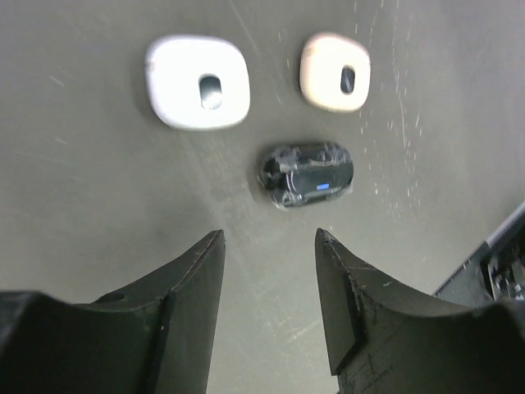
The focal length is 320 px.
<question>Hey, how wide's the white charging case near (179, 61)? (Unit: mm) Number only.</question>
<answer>53</answer>
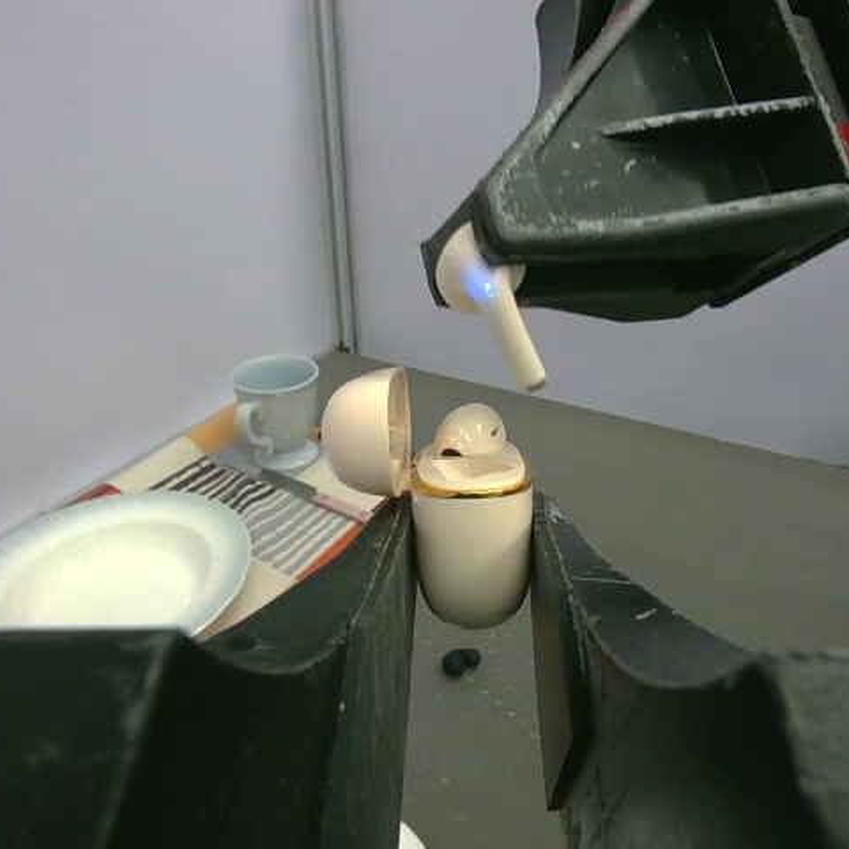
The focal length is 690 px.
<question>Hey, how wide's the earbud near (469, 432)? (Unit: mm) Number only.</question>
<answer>12</answer>
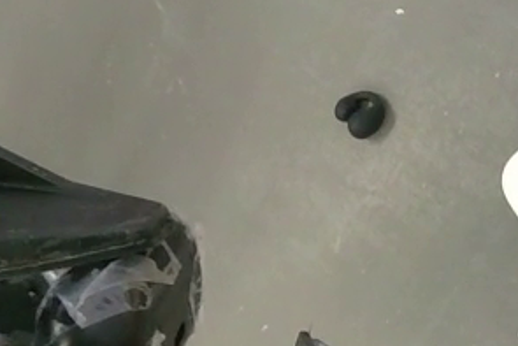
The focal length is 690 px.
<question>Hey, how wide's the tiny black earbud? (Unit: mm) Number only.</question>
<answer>26</answer>
